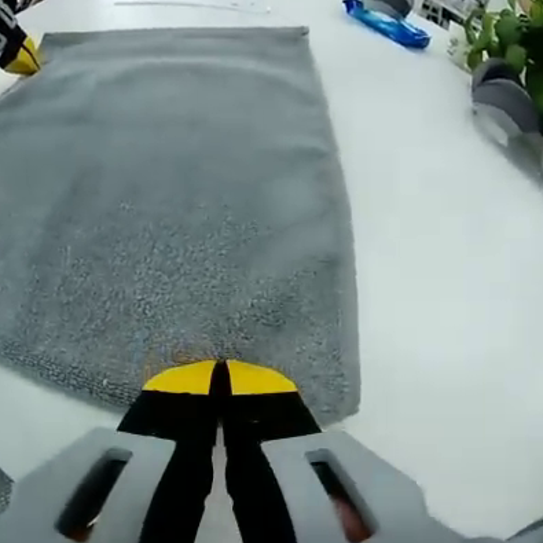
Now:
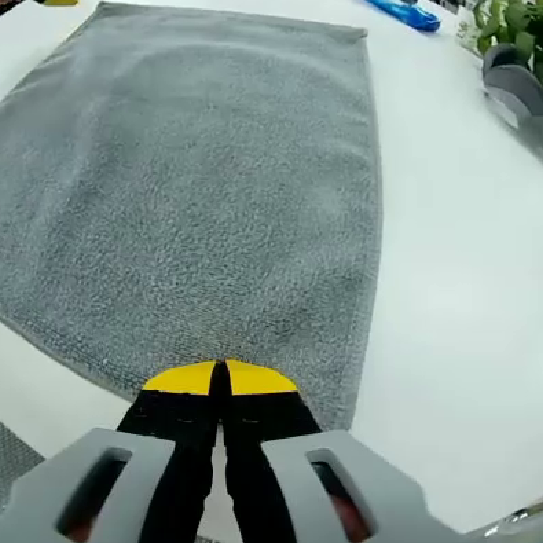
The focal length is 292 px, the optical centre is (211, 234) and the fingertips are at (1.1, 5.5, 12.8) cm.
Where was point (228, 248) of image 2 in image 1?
[207, 251]
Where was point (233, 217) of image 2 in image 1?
[206, 222]
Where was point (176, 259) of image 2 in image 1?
[157, 270]
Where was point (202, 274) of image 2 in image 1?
[185, 280]
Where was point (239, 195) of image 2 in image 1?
[210, 200]
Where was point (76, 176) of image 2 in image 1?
[49, 202]
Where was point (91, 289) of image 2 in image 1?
[78, 313]
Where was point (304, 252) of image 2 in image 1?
[280, 244]
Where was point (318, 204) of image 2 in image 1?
[286, 197]
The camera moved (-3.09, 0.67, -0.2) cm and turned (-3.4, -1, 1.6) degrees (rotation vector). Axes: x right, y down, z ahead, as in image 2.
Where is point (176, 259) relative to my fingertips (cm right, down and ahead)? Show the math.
In image 1: (157, 270)
Lens distortion: too large to triangulate
Estimated depth ≈ 14.4 cm
Right of the camera = (x − centre x) × depth / focal length = (176 − 211) × 14.4 / 292 = -1.7 cm
Down from the camera = (y − centre y) × depth / focal length = (259 − 234) × 14.4 / 292 = 1.2 cm
From the fingertips = (right, down, depth) − fingertips = (-1.7, 1.2, 14.4) − (1.1, 5.5, 12.8) = (-2.8, -4.3, 1.6) cm
Between the fingers? no
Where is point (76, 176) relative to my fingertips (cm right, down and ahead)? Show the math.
In image 1: (49, 202)
Lens distortion: too large to triangulate
Estimated depth ≈ 17.1 cm
Right of the camera ≈ -8.7 cm
Down from the camera ≈ -3.7 cm
From the fingertips = (right, down, depth) − fingertips = (-8.7, -3.7, 17.1) − (1.1, 5.5, 12.8) = (-9.8, -9.2, 4.3) cm
Between the fingers? no
